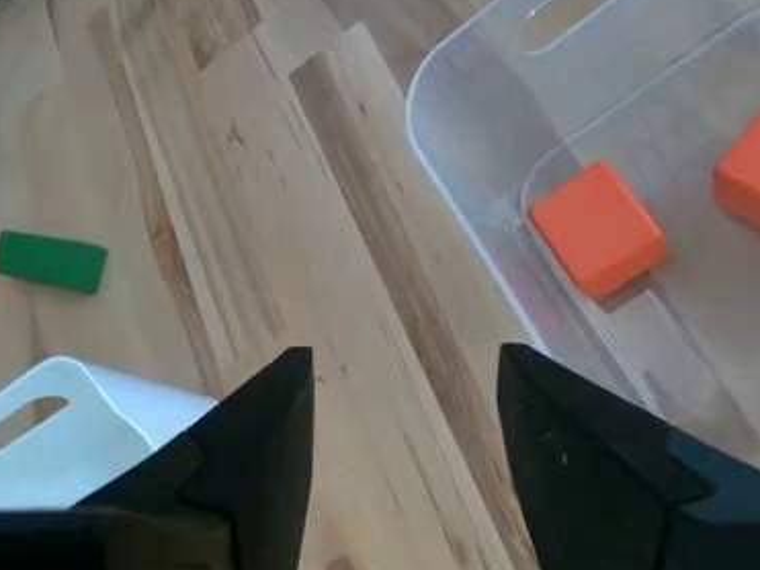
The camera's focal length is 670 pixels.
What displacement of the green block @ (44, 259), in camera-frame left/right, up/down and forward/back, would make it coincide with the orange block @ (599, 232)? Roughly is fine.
right: 244 millimeters / up: 8 millimeters / back: 160 millimeters

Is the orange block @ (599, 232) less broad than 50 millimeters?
yes

